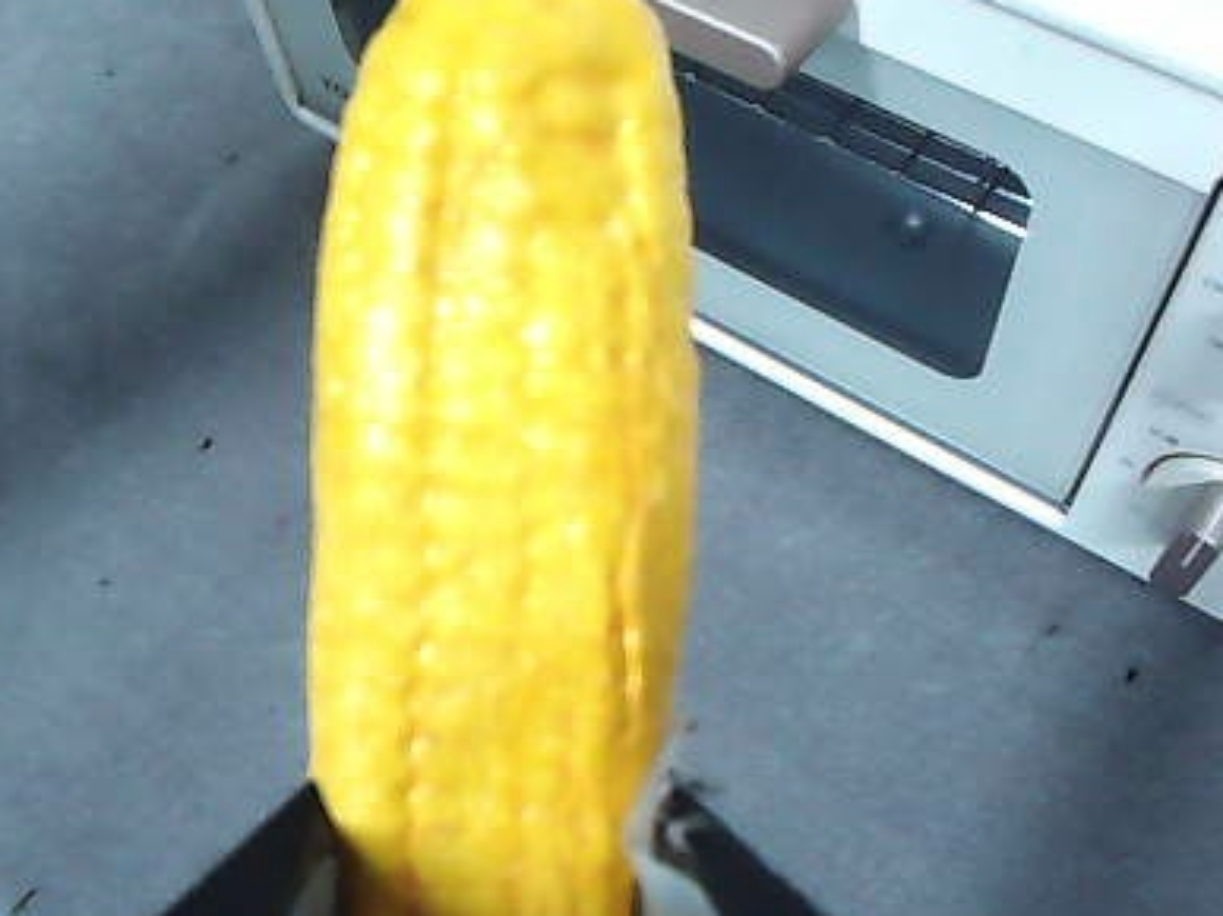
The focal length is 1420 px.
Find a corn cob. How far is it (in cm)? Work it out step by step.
Location: (504, 585)
Edge pixels: (309, 605), (682, 615)
Apparent size = sqrt((682 - 309)^2 + (615 - 605)^2) = 373 px
Physical size: about 3.1 cm
Distance from the camera = focal length * physical size / apparent size = 1420 * 3.1 / 373 = 11.8 cm
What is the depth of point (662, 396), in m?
0.113
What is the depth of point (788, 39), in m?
0.285
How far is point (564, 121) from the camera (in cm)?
11.0
